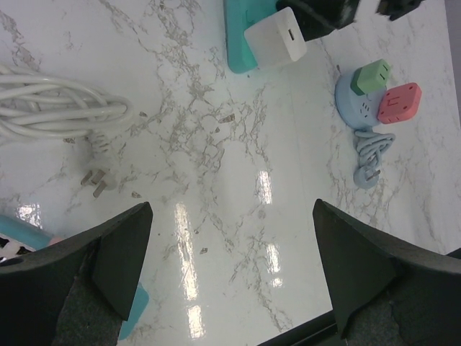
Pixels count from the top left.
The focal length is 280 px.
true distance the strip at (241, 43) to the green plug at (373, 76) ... 8.1 inches.
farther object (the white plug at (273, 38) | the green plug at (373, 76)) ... The green plug.
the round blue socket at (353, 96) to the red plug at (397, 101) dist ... 2.8 inches.
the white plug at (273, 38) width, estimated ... 2.3 inches.
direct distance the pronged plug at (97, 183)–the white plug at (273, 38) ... 9.7 inches.
